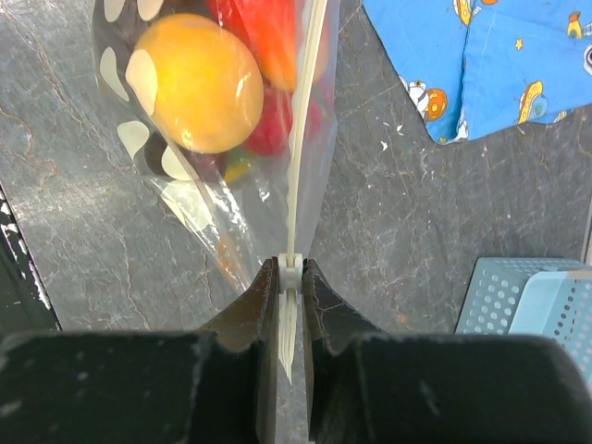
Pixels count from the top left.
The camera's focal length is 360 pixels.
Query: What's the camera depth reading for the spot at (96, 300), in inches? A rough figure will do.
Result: Around 13 inches
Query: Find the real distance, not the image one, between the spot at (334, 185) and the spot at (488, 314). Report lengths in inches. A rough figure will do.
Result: Around 11 inches
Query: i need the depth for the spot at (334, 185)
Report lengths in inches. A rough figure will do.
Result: Around 15 inches
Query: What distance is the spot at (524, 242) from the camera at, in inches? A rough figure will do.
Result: Around 20 inches
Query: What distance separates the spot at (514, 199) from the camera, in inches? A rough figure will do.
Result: Around 19 inches
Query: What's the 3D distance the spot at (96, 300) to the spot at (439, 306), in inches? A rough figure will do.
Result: Around 16 inches
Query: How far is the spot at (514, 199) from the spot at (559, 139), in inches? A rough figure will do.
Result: Around 4 inches
